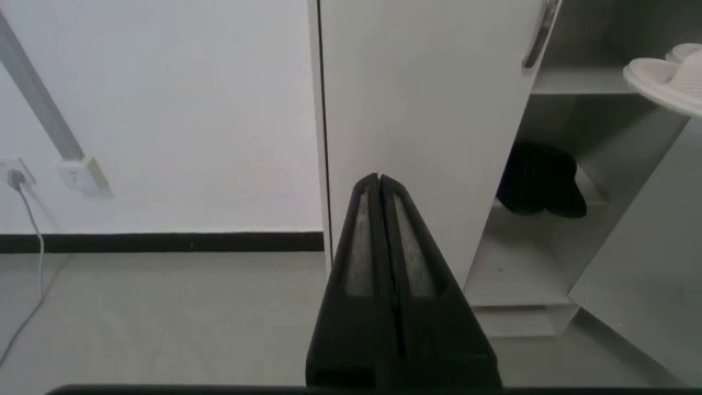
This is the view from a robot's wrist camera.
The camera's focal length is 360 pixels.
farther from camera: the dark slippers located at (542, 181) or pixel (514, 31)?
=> dark slippers located at (542, 181)
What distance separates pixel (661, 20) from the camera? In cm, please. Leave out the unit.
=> 56.2
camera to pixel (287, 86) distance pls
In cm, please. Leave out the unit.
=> 74.2
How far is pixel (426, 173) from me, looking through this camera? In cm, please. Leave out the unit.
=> 52.6
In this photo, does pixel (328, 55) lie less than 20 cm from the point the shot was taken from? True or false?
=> false
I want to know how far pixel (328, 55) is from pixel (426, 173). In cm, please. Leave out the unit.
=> 22.0
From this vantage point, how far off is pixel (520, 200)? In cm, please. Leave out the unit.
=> 65.9
